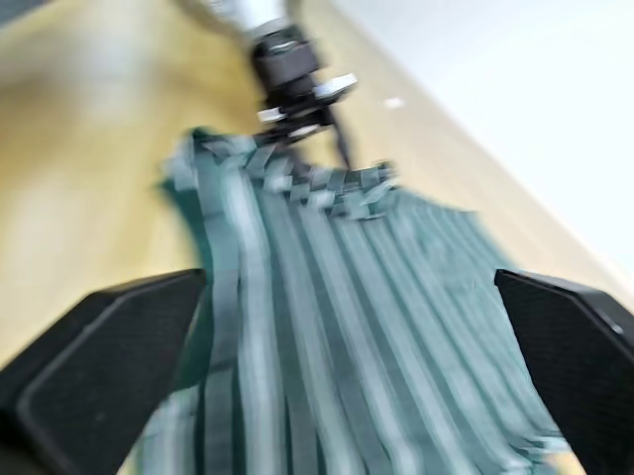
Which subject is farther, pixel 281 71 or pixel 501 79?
pixel 501 79

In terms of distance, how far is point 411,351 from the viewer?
23.4 cm

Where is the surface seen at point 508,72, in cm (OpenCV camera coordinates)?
(46.2, -44.2, 73.6)

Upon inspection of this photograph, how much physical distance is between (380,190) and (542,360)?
30.9cm

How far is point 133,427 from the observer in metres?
0.062

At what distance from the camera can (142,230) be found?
18.3 cm

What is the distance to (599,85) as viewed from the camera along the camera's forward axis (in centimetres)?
61.1

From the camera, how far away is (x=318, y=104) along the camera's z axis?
0.285 meters

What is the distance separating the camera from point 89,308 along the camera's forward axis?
57mm

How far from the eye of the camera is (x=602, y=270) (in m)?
0.627

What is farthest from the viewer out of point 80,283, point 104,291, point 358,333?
point 358,333

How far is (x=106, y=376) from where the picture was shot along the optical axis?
0.181 feet

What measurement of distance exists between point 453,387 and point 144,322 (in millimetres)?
233

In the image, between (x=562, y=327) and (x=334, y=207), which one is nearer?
(x=562, y=327)

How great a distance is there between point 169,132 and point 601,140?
824mm

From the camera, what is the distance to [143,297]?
0.218 ft

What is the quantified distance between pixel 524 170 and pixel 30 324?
3.031 ft

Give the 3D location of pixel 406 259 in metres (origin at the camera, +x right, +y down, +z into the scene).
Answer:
(0.089, 0.007, 0.309)

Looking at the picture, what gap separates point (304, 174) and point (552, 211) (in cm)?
69.3

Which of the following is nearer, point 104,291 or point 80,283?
point 104,291

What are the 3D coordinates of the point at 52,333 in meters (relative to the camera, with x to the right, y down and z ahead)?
(-0.045, 0.014, 0.050)

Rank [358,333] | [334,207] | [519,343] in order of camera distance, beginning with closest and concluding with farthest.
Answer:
1. [519,343]
2. [358,333]
3. [334,207]
